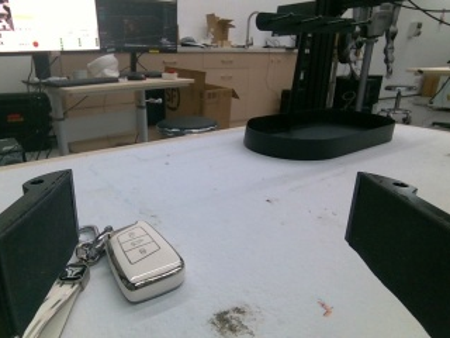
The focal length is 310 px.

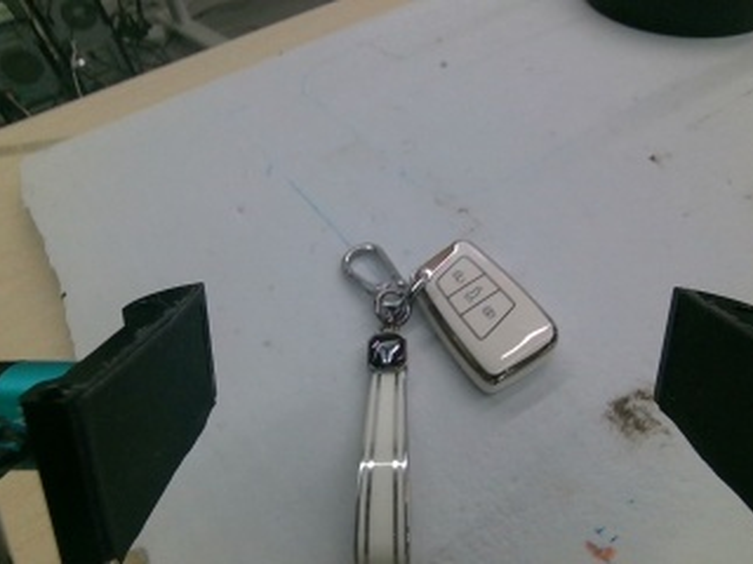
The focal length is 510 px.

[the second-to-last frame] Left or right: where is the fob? Left.
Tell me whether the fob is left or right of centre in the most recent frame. Right.
